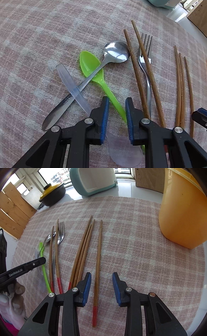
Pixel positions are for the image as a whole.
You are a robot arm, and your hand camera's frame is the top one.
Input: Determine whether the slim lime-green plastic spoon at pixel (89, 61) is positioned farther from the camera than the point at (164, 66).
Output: no
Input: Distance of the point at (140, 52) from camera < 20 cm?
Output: yes
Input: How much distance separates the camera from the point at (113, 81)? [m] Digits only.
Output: 0.137
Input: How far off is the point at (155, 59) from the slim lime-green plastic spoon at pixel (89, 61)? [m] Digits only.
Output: 0.109
